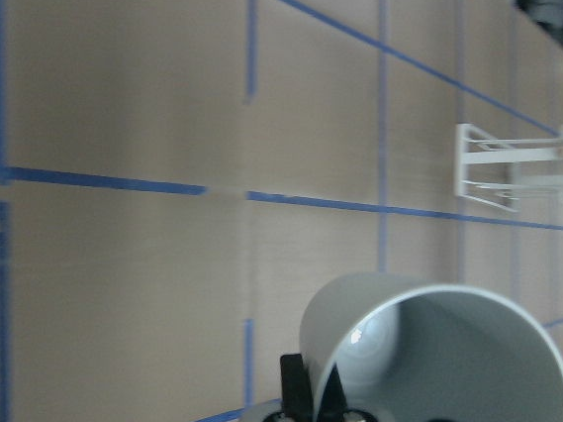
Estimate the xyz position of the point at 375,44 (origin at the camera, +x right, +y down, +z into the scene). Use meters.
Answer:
(0.134, -0.238, 0.663)

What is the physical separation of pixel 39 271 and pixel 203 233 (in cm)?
15.7

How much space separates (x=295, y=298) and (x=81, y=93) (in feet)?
1.067

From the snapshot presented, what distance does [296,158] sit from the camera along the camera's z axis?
557 millimetres

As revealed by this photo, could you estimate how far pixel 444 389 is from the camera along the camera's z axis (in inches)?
7.63

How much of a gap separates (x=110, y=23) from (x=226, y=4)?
0.444 ft

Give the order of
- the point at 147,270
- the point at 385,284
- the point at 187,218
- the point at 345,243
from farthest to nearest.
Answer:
the point at 345,243 → the point at 187,218 → the point at 147,270 → the point at 385,284

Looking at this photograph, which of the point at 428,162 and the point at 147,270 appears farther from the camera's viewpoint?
the point at 428,162

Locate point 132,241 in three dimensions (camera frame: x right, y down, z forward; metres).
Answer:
(-0.137, 0.028, 0.417)

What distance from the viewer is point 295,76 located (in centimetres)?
55.5

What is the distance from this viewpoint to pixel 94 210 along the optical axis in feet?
1.290

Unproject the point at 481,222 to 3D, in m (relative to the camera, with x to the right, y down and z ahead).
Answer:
(0.383, 0.022, 0.889)

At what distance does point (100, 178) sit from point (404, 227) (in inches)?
18.56

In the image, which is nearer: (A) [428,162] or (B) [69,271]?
(B) [69,271]

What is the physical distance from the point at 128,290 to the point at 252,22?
0.317 meters

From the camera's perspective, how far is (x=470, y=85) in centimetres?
85.2

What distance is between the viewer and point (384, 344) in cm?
22.1

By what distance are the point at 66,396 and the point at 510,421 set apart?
34.7 centimetres

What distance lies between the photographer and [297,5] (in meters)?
0.559

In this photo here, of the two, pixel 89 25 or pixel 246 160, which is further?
pixel 246 160

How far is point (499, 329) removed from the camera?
0.171 m

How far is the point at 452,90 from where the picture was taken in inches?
32.11

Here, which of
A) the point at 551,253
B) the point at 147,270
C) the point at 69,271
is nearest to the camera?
the point at 69,271
